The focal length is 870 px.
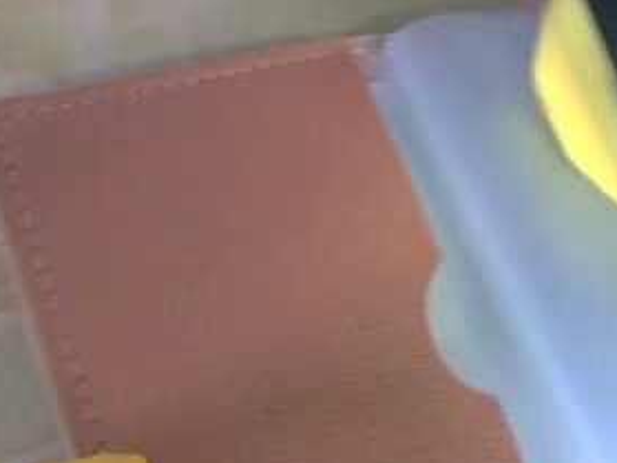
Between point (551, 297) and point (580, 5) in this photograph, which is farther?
point (551, 297)

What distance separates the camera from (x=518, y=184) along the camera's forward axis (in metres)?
0.146

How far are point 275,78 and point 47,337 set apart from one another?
0.054 meters

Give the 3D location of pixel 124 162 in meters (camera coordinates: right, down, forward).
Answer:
(-0.028, -0.011, 0.143)

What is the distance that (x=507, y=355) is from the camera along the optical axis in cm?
14.0

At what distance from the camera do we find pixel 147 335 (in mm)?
136

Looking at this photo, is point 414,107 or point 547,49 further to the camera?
point 414,107

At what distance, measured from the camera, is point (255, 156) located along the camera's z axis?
0.145 meters

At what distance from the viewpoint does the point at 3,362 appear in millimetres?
149

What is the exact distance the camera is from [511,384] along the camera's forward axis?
5.49 inches

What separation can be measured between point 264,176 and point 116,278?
27 mm

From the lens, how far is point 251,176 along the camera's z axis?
14.4 centimetres

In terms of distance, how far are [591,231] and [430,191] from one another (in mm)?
29

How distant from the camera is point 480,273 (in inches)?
5.63

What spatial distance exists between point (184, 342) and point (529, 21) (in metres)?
0.083

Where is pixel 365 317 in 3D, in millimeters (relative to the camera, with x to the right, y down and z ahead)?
(9, 13, 139)

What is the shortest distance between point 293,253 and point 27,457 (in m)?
0.052

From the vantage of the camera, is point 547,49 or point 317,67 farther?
point 317,67

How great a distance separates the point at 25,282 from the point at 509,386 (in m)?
0.076

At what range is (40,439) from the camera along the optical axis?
14.7 centimetres

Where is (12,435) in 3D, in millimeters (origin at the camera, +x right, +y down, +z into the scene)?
(-45, 32, 147)
